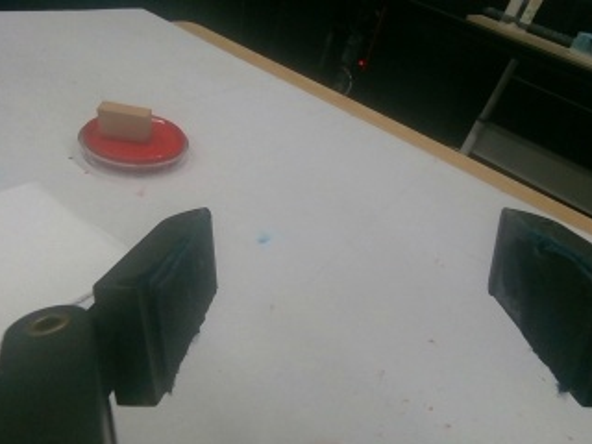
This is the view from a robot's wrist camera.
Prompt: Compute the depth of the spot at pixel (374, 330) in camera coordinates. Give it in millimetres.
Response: The depth is 242 millimetres.

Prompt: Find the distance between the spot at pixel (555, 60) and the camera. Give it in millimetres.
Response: Maybe 1107 millimetres.

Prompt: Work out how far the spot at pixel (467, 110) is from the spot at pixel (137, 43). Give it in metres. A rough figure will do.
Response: Roughly 1.45 metres in a straight line.

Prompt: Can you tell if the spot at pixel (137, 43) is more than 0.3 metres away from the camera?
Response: yes

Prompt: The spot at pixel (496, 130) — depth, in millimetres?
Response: It's roughly 1582 millimetres from the lens.

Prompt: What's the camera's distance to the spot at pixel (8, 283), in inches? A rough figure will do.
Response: Approximately 8 inches.

